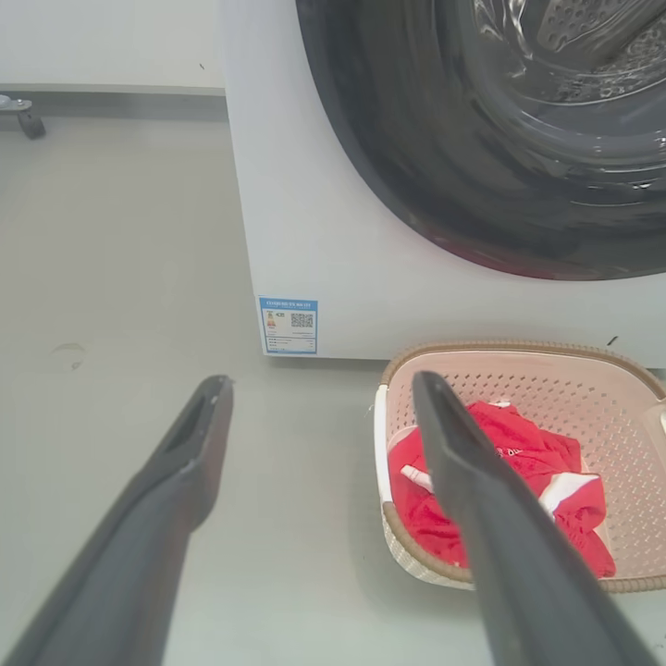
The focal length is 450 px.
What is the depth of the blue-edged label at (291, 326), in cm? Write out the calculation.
True size ≈ 6.7 cm
Opposite edges: (263, 325), (316, 327)
Size in the image = √((316 − 263)² + (327 − 325)²) = 53 px
Distance = focal length × true size / size in the image = 450 × 6.7 / 53 = 56.9 cm
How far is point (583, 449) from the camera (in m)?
0.561
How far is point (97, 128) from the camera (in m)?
1.062
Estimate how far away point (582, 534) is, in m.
0.390
